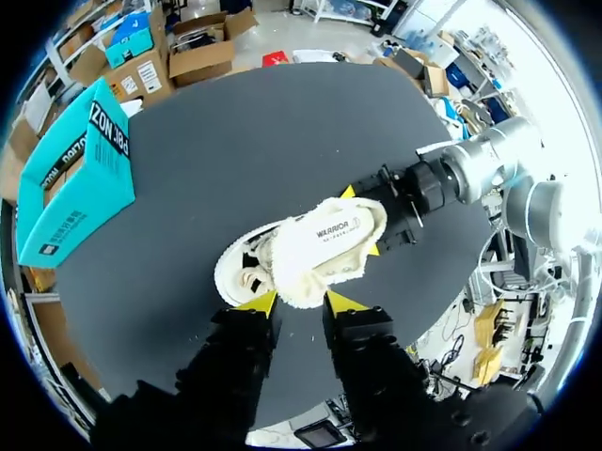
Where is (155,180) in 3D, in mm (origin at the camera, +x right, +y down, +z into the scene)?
(-252, -69, 268)

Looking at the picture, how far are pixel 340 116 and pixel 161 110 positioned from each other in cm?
38.5

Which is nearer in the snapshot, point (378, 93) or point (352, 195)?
point (352, 195)

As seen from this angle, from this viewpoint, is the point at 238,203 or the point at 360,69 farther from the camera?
the point at 360,69

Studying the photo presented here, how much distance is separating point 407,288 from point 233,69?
1837 mm

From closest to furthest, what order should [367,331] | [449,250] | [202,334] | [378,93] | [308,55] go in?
[367,331] < [202,334] < [449,250] < [378,93] < [308,55]

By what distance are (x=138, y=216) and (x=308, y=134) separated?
1.103 ft

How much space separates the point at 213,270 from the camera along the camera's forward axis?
26.6 centimetres

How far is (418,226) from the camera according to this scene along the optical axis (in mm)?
262

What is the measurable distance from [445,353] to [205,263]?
2036 millimetres

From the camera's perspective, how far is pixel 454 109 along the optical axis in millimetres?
791

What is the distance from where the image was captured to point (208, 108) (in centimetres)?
31.3

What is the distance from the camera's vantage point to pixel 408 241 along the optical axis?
272 millimetres

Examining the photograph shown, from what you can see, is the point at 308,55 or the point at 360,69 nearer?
the point at 360,69

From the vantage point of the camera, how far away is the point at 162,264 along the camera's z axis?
0.814ft

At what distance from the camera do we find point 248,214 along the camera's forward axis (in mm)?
293

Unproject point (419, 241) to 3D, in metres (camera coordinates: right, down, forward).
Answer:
(0.237, 0.040, 0.352)

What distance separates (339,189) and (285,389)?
14.22 inches

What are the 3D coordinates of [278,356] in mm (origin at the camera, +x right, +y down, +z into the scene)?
(-37, 212, 257)

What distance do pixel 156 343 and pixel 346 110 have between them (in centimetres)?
58.2

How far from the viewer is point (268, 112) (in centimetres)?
33.7

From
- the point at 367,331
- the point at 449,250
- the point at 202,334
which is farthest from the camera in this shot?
the point at 449,250

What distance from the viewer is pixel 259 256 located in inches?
8.69
